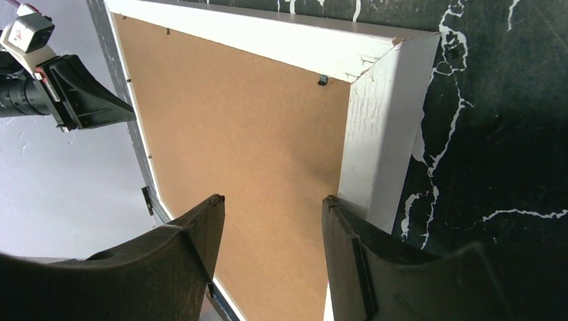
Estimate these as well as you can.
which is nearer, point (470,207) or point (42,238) point (470,207)
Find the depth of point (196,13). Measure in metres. roughly 0.202 m
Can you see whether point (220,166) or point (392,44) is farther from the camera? point (220,166)
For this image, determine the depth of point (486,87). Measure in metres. roughly 0.101 m
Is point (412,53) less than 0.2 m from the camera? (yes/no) yes
